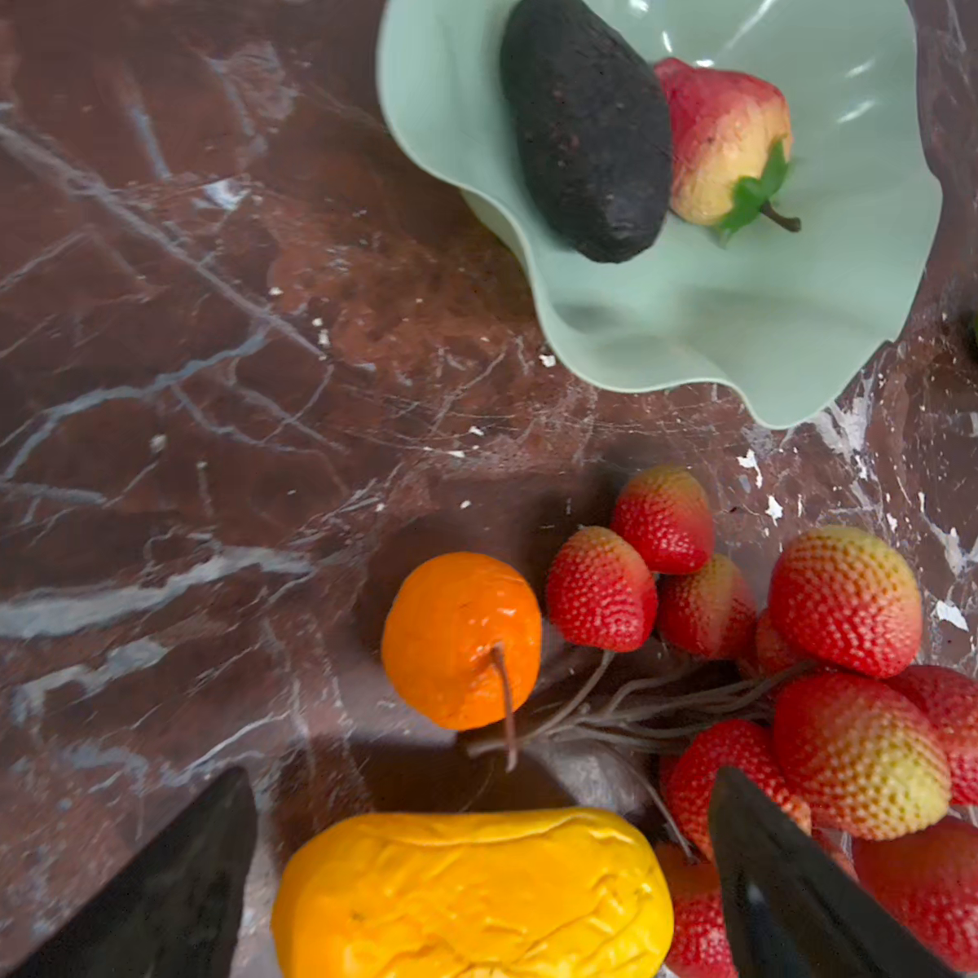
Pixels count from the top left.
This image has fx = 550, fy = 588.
<question>How wide is the wrinkled round orange at x=464, y=605, for grasping purposes? Report lengths in centimetres.</question>
<answer>5</answer>
<question>Which is nearer to the camera, would you say: the rough dark avocado at x=584, y=93 or the wrinkled round orange at x=464, y=605?</question>
<answer>wrinkled round orange</answer>
<question>Farther one, the fruit bowl at x=769, y=314 or the yellow-orange oblong fruit at x=519, y=894?</question>
<answer>fruit bowl</answer>
